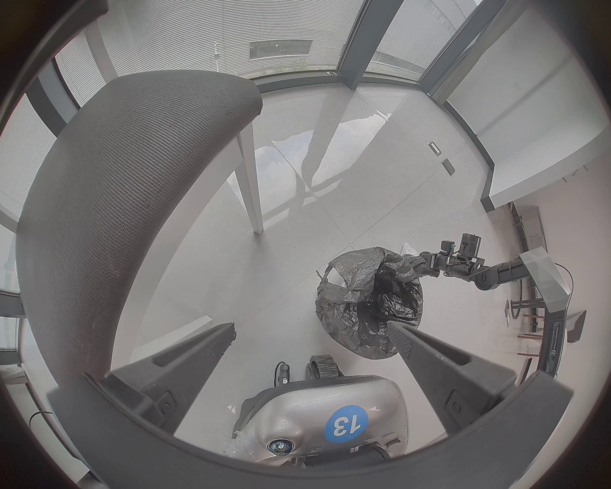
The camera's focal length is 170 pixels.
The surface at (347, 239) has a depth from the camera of 58.9 centimetres.
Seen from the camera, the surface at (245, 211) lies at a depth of 52.9 centimetres.
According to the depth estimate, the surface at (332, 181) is 62.9 centimetres from the camera.
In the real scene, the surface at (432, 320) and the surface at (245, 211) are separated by 92.1 centimetres, point to point.
